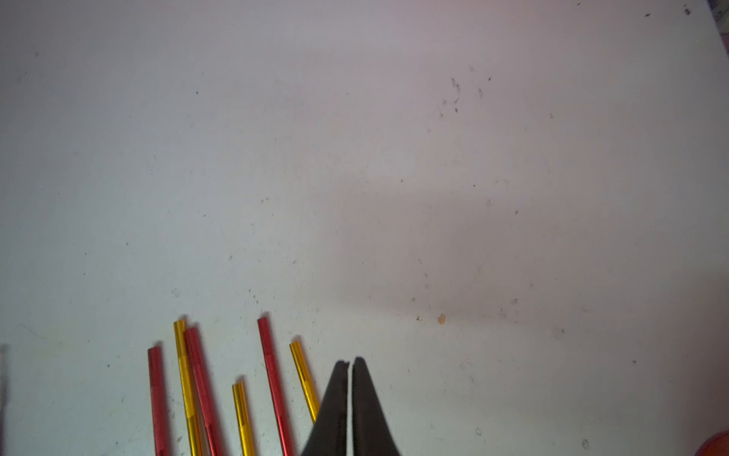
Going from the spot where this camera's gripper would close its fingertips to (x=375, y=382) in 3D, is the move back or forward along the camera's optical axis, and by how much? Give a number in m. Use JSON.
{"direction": "forward", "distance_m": 0.106}

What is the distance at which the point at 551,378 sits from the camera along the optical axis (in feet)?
0.664

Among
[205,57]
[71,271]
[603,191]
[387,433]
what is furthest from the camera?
[205,57]

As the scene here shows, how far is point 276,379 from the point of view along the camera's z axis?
20.0cm

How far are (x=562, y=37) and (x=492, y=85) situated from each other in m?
0.115

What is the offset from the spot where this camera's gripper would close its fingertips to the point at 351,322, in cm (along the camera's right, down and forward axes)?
(-0.1, 2.3, 11.8)

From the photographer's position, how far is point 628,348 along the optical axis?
0.209 metres

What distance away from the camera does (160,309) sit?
215 mm

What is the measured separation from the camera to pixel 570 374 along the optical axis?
0.203m

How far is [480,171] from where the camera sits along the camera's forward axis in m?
0.252

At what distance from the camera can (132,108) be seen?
0.270 m

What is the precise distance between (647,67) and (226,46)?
1.573ft

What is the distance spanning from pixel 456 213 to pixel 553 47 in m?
0.235

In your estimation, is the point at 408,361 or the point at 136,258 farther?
the point at 136,258

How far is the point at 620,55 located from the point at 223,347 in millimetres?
505

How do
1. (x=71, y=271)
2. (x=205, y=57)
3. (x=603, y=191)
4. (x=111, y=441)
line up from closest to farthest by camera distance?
(x=111, y=441)
(x=71, y=271)
(x=603, y=191)
(x=205, y=57)

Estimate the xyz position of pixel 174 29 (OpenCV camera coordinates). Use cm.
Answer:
(-20.9, -21.9, 30.1)

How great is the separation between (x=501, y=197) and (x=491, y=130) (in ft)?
0.230

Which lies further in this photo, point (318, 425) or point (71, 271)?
point (71, 271)

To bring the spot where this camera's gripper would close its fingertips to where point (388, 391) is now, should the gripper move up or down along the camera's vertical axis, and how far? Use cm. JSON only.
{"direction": "down", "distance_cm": 6.9}

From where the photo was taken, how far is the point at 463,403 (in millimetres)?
197

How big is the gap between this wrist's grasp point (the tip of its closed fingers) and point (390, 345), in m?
0.124

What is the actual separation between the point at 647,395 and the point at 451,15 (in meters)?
0.395

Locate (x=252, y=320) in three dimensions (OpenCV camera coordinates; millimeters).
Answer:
(-83, 72, 213)

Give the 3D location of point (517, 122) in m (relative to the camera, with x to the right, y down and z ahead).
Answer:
(0.174, -0.103, 0.268)

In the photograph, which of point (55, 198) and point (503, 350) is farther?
point (55, 198)

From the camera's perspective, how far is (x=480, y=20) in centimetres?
30.7
